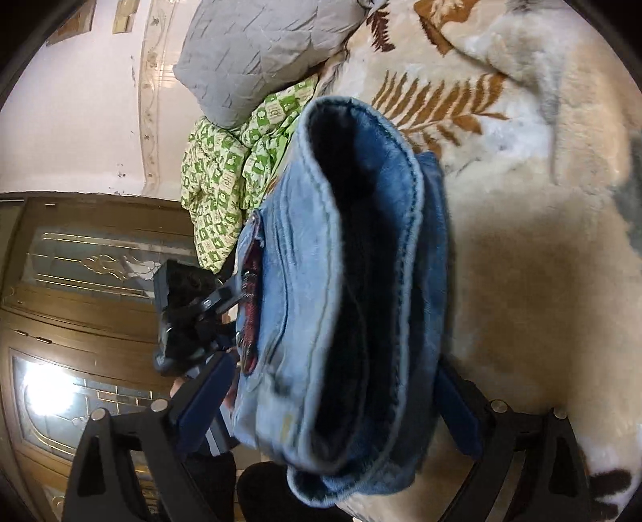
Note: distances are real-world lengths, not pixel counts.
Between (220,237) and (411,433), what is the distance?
695 mm

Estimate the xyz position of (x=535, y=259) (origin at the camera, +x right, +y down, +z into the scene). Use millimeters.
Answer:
(85, -10, 72)

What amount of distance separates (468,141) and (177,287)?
11.06 inches

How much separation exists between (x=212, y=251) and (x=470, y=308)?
2.435ft

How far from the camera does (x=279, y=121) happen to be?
42.4cm

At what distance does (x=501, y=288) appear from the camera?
86 millimetres

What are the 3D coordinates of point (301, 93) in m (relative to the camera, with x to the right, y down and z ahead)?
(-0.044, -0.358, 0.364)

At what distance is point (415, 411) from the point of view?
0.304 feet

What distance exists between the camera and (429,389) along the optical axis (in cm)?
9.5

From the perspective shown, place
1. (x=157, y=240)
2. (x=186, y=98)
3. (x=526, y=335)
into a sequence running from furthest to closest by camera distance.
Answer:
(x=157, y=240), (x=186, y=98), (x=526, y=335)

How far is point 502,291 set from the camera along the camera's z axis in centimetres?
8.6

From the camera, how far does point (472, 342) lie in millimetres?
95

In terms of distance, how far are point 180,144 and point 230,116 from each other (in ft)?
2.218

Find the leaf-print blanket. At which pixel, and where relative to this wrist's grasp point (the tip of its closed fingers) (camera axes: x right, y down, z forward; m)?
[521,240], offset (0.082, -0.055, -0.051)

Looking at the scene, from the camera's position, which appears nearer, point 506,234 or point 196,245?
point 506,234

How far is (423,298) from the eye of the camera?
3.89 inches

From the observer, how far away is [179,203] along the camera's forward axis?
1.159m

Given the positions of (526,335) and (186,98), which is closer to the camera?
(526,335)

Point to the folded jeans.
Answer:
(344, 281)
